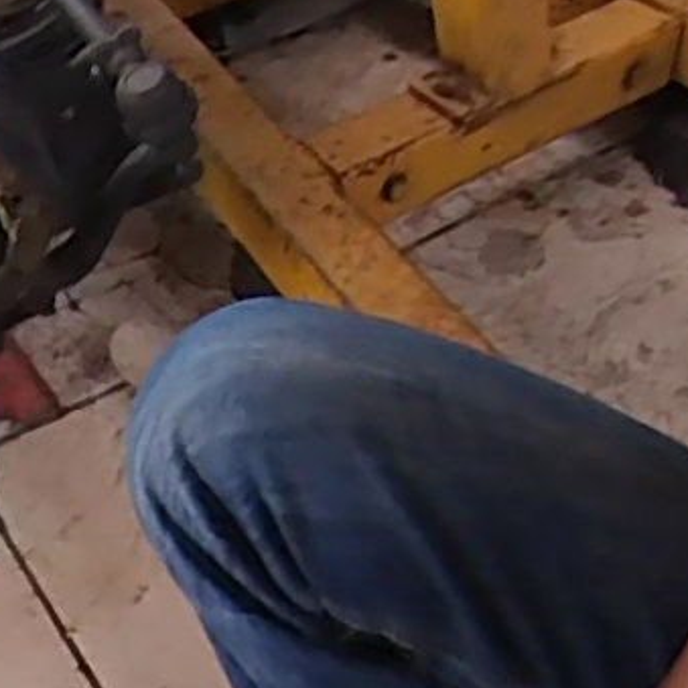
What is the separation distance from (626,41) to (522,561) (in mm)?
774

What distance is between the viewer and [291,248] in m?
0.926

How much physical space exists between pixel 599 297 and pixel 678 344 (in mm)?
84

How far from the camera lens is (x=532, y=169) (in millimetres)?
1229

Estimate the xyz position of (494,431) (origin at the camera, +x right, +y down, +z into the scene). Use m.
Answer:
(0.055, 0.032, 0.441)

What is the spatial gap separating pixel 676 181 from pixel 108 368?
0.593 metres

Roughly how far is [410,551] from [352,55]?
106.9cm

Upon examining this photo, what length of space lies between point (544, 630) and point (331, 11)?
1181mm

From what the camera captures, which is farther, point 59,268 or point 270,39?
point 270,39

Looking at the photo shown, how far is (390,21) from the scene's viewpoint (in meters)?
1.477

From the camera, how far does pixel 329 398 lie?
0.427m

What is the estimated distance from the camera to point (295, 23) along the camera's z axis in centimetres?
146.9

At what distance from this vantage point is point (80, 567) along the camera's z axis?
35.35 inches

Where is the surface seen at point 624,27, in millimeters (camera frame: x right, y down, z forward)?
(257, -293, 1110)

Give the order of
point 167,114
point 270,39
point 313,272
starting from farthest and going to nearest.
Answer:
point 270,39, point 313,272, point 167,114

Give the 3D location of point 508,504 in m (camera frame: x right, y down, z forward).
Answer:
(0.059, 0.058, 0.438)

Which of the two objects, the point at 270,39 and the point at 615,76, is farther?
the point at 270,39

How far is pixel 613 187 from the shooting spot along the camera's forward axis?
1212 mm

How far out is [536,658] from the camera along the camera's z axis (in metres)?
0.444

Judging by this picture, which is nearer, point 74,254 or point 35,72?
point 74,254

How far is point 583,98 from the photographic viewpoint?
1114 millimetres

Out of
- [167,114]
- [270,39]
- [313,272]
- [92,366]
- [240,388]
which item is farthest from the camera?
[270,39]

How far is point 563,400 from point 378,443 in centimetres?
8.4
